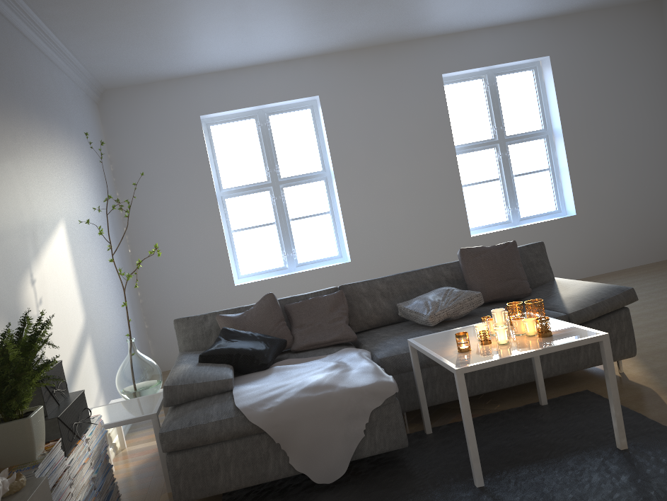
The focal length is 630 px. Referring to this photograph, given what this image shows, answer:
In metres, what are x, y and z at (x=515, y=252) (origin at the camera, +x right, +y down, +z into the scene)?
(1.21, 0.01, 4.17)

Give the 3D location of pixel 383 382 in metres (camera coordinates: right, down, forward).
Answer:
(0.23, 0.60, 2.86)

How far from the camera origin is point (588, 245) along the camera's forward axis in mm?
6838

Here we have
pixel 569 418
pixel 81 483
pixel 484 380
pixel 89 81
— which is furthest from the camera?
pixel 89 81

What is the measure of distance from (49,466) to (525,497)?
174 cm

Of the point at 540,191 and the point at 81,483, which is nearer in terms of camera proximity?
the point at 81,483

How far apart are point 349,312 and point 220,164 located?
2961 millimetres

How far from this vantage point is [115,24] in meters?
4.35

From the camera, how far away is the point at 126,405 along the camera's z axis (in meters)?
3.35

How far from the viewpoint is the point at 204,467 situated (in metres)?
2.73

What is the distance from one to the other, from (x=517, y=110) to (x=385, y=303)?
3782 mm

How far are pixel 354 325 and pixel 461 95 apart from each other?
12.2 ft

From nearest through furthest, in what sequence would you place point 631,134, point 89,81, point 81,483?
point 81,483 < point 89,81 < point 631,134

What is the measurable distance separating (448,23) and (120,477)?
491 centimetres

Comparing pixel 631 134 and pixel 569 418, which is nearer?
pixel 569 418

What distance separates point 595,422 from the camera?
9.76 feet

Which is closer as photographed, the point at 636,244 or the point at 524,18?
the point at 524,18

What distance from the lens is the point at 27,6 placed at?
377 cm

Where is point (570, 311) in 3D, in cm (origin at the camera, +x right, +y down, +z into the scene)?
(131, 34, 350)

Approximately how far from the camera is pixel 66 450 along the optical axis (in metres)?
2.36

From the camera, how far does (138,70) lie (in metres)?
5.56

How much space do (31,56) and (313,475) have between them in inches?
124

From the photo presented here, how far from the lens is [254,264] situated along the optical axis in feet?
21.4
